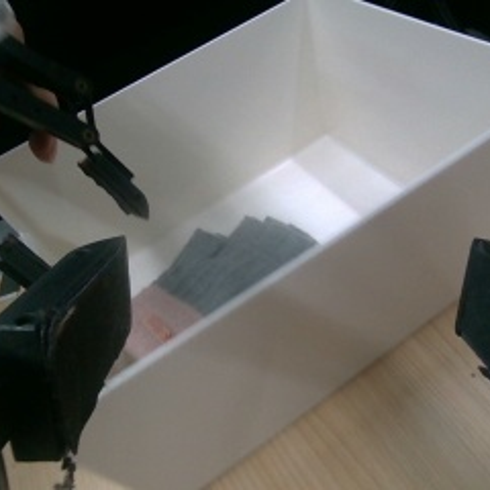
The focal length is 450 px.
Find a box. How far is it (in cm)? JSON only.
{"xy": [352, 123], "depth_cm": 38.9}
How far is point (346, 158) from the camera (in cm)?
41.3
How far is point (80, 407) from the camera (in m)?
0.074
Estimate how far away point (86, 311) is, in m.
0.075
